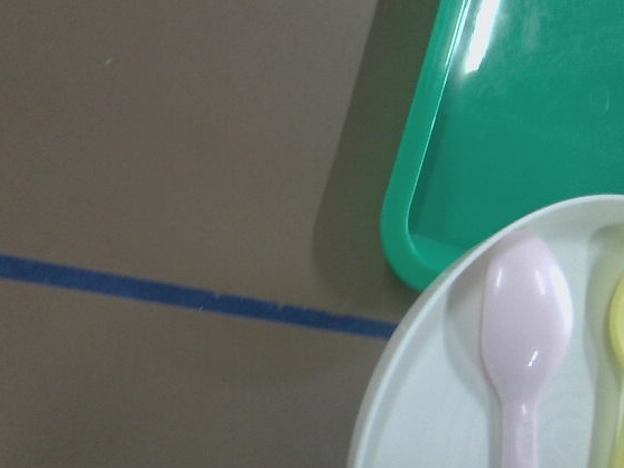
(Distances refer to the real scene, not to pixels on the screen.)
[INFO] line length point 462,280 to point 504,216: 152 mm
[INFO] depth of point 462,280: 163 mm
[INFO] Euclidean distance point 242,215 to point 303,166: 39 mm
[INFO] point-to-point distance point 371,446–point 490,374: 46 mm
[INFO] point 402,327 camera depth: 161 mm
